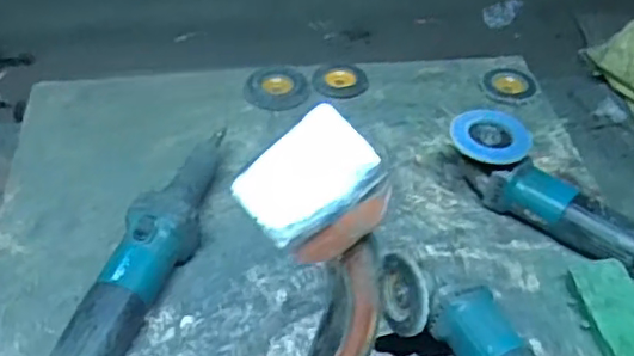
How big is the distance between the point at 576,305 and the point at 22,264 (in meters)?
0.63

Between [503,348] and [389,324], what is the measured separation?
13.3 cm

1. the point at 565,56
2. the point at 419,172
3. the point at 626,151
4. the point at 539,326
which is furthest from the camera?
the point at 565,56

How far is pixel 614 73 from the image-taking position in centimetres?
159.4

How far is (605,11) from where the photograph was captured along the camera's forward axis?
7.049ft

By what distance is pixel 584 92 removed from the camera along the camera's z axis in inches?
64.91

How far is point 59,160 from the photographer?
0.98m

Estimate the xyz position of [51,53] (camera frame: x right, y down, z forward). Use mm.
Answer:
(-730, -344, 2045)

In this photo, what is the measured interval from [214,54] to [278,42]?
0.19m

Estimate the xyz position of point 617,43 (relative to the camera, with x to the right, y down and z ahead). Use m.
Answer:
(0.640, -0.286, 1.563)

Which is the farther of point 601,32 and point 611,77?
point 601,32

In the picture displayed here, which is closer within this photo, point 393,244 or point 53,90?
point 393,244

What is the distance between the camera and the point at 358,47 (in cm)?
207.8

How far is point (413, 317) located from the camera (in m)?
0.78

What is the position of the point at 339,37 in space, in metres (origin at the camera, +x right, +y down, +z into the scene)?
(0.064, -0.397, 2.087)

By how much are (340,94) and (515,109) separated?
25.4 centimetres

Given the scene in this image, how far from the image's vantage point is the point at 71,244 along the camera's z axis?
34.47 inches

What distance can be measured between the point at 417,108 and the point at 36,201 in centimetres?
53.6

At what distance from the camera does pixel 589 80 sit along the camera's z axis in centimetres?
171.5

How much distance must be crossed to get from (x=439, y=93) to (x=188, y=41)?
1182mm

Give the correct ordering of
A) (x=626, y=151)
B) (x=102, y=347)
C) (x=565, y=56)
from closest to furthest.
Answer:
(x=102, y=347)
(x=626, y=151)
(x=565, y=56)

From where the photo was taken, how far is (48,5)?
2.07m

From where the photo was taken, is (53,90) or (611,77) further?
(611,77)
